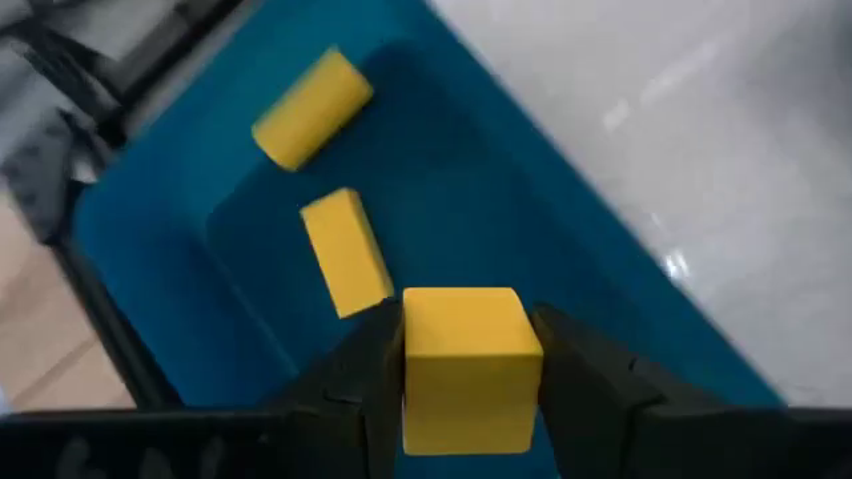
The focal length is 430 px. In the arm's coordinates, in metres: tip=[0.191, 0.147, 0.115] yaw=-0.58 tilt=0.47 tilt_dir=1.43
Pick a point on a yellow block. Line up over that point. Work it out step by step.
Yellow block: pixel (474, 354)
Where the gripper would land: (469, 318)
Gap right in the picture ≈ 0.003 m
Gap up in the picture ≈ -0.005 m
Picture right, in the arm's axes = (cos(yaw), sin(yaw)) = (cos(-0.58), sin(-0.58)) = (0.836, -0.548)
Picture up, in the arm's axes = (-sin(yaw), cos(yaw)) = (0.548, 0.836)
Move = gap right × picture right + gap up × picture up = 0.003 × (0.836, -0.548) + (-0.005) × (0.548, 0.836) = (0.000, -0.006) m
New position = tip + move = (0.191, 0.147) + (0.000, -0.006) = (0.191, 0.141) m
Length of the move = √(0.000² + (-0.006)²) = 0.006 m
Already lined up (within 0.02 m)? 0.006 < 0.02, so yes
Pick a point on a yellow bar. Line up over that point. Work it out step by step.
Yellow bar: pixel (348, 252)
Where the gripper would land: (469, 318)
Gap right in the picture ≈ -0.081 m
Gap up in the picture ≈ 0.023 m
Picture right, in the arm's axes = (cos(yaw), sin(yaw)) = (cos(-0.58), sin(-0.58)) = (0.836, -0.548)
Picture up, in the arm's axes = (-sin(yaw), cos(yaw)) = (0.548, 0.836)
Move = gap right × picture right + gap up × picture up = -0.081 × (0.836, -0.548) + 0.023 × (0.548, 0.836) = (-0.055, 0.064) m
New position = tip + move = (0.191, 0.147) + (-0.055, 0.064) = (0.136, 0.211) m
Length of the move = √((-0.055)² + 0.064²) = 0.084 m
Already lined up (within 0.02 m)? 0.084 ≥ 0.02, so no
